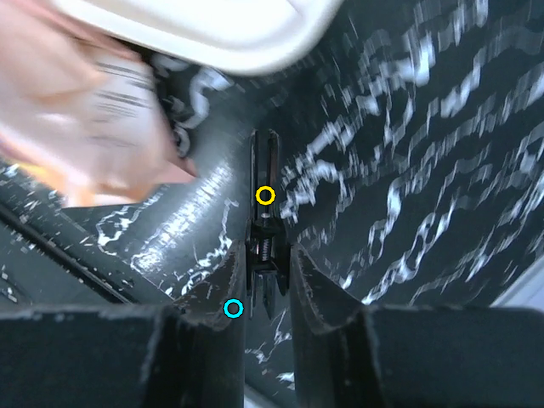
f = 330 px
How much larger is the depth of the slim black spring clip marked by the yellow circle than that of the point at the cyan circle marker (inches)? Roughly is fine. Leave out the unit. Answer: 3
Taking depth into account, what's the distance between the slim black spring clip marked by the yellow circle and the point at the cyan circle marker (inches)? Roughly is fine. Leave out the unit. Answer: 4
